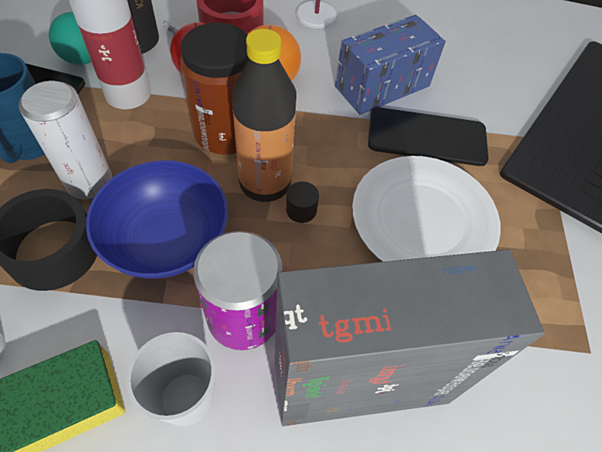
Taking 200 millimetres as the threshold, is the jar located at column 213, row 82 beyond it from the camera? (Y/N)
Y
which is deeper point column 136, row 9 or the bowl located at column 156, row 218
point column 136, row 9
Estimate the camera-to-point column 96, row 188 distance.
~553 millimetres
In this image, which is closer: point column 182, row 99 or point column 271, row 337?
point column 271, row 337
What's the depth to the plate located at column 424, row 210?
~579 millimetres
